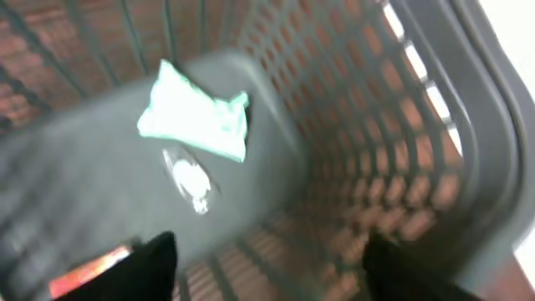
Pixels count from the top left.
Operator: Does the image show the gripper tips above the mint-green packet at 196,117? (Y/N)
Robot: N
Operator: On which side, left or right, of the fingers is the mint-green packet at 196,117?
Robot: left
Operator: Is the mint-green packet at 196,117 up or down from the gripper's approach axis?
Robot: down
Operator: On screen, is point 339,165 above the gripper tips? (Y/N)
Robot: Y
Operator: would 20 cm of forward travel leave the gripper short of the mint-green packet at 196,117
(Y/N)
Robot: Y
